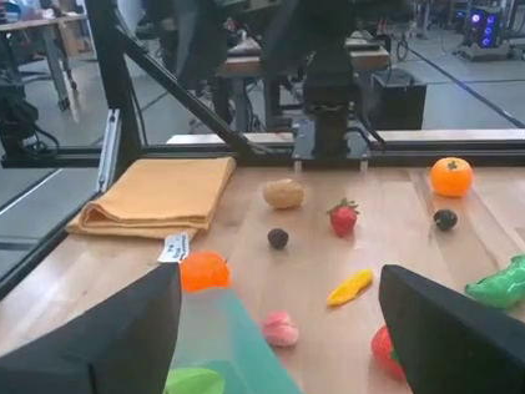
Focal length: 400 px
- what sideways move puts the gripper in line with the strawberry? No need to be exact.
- right: 11 cm
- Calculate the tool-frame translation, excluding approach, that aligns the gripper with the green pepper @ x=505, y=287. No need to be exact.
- right: 22 cm; down: 12 cm
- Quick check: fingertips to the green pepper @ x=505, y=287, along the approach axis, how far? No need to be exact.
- around 21 cm
